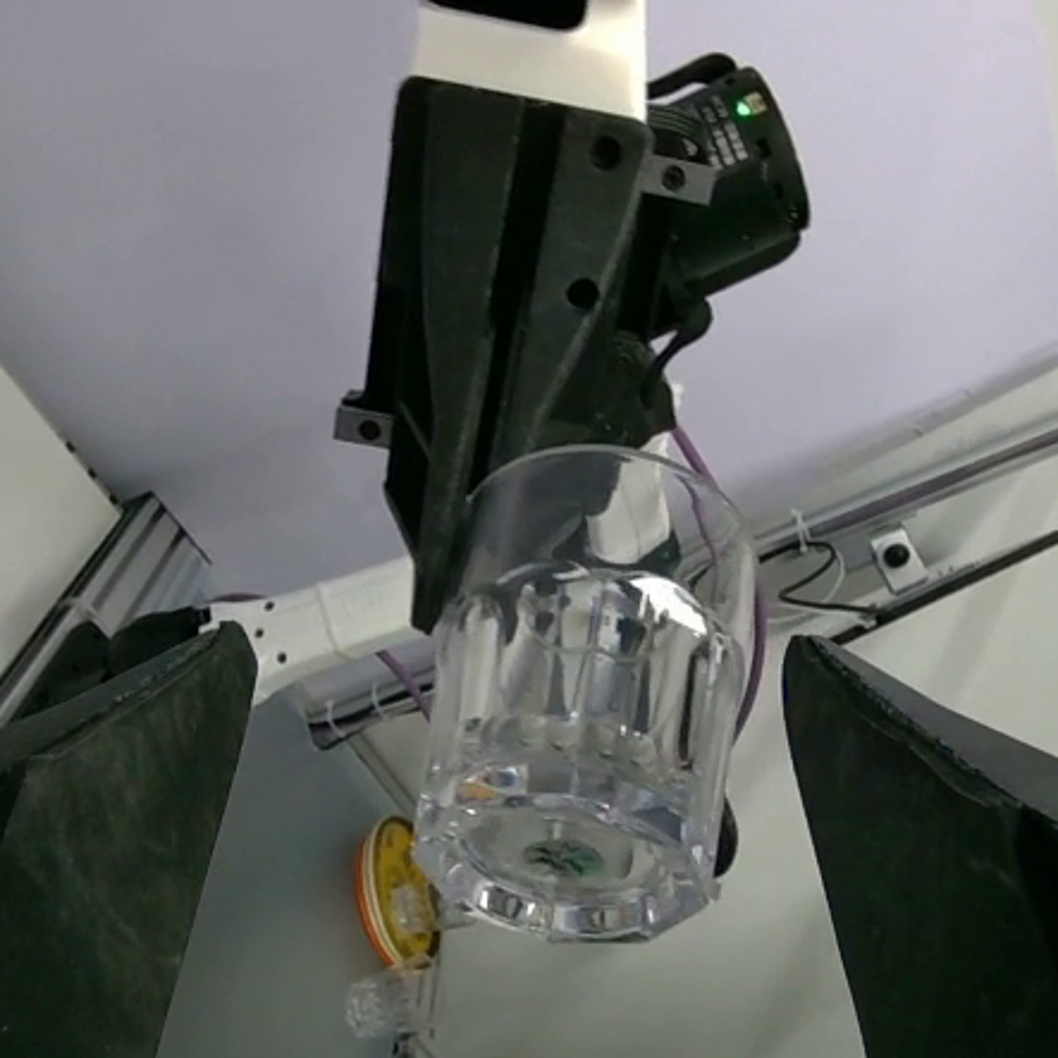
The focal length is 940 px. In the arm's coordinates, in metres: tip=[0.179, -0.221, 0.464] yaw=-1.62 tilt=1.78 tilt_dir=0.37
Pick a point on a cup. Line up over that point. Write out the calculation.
Cup: at (591, 674)
Going straight down, the gripper lands at: (513, 647)
Gap right in the picture ≈ 0.007 m
Gap up in the picture ≈ -0.006 m
Picture right, in the arm's axes = (cos(yaw), sin(yaw)) = (cos(-1.62), sin(-1.62)) = (-0.049, -0.999)
Picture up, in the arm's axes = (-sin(yaw), cos(yaw)) = (0.999, -0.049)
Move = gap right · picture right + gap up · picture up = 0.007 · (-0.049, -0.999) + (-0.006) · (0.999, -0.049) = (-0.006, -0.007) m
Target = tip + move = (0.179, -0.221) + (-0.006, -0.007) = (0.173, -0.228) m
Length of the move = √((-0.006)² + (-0.007)²) = 0.009 m
Lined up already (within 0.02 m)? 0.009 < 0.02, so yes
